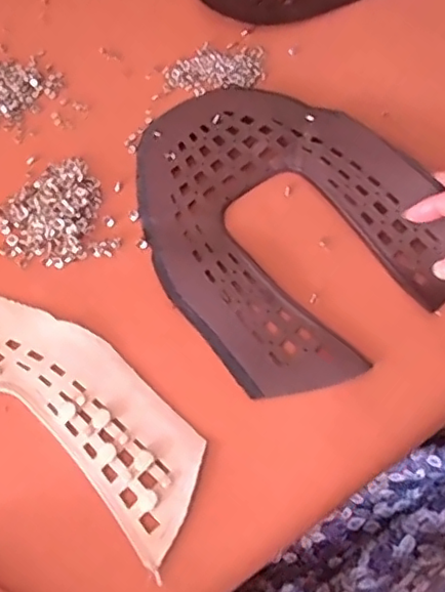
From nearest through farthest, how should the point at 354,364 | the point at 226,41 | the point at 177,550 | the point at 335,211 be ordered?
the point at 177,550, the point at 354,364, the point at 335,211, the point at 226,41

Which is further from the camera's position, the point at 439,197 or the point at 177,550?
the point at 439,197

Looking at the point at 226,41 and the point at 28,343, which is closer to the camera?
the point at 28,343

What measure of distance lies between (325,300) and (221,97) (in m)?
0.186

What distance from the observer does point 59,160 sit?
47.0cm

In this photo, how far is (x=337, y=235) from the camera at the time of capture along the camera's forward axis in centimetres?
43.0

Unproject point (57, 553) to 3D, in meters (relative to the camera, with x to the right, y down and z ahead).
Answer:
(-0.093, 0.146, 0.355)

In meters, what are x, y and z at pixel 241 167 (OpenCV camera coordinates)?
(0.014, -0.095, 0.456)

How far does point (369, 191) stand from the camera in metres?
0.431

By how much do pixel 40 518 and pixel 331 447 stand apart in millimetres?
176

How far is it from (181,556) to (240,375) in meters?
0.109

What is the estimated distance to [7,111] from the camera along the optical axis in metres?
0.491

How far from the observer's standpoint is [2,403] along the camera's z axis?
0.391 m

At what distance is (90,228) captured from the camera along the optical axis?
17.47 inches

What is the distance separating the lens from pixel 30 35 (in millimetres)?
525

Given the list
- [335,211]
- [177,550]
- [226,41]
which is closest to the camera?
[177,550]

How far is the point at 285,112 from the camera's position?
18.33 inches

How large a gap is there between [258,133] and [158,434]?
231mm

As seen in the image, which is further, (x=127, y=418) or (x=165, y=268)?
(x=165, y=268)

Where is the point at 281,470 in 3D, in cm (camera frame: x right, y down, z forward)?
(3.5, 10.3, 37.1)

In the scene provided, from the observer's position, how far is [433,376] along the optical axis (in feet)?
1.244

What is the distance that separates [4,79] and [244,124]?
205mm

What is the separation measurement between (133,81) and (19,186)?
13.1 centimetres
